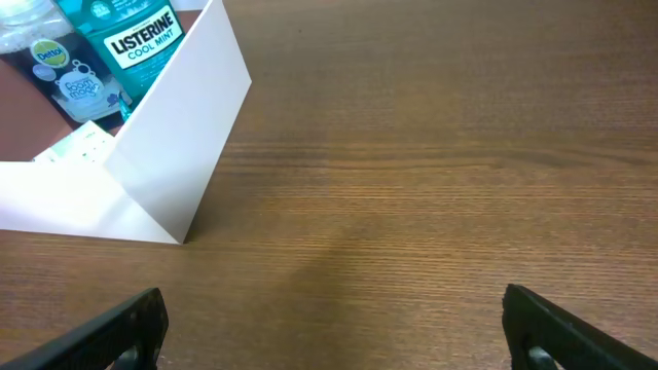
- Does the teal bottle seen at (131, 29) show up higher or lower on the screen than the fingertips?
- Higher
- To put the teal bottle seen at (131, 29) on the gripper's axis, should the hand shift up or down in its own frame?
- Up
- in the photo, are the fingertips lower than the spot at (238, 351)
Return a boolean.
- False
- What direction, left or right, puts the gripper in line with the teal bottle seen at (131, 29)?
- Left
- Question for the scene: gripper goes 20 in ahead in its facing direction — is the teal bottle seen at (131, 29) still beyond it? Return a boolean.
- False
